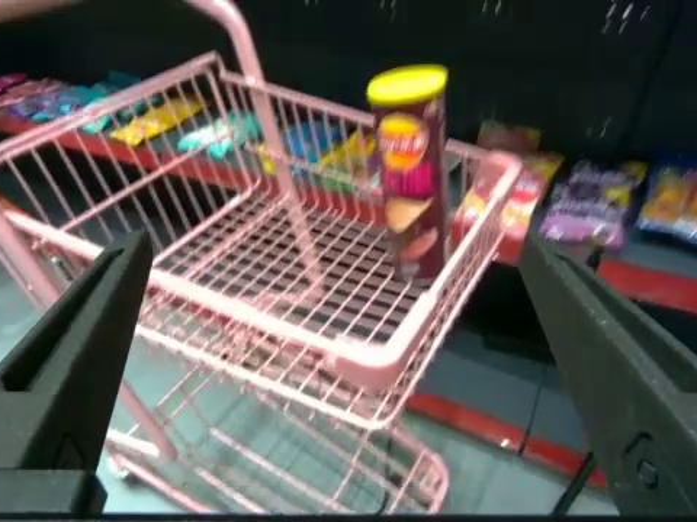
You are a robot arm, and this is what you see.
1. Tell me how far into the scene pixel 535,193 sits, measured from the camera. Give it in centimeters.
Close to 76.9 centimeters.
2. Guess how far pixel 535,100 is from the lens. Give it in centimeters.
Approximately 89.3 centimeters.
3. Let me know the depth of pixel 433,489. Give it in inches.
Roughly 33.7 inches.
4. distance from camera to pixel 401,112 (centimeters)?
Roughly 41.4 centimeters.
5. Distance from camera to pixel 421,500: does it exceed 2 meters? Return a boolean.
false
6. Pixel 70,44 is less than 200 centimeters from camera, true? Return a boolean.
true
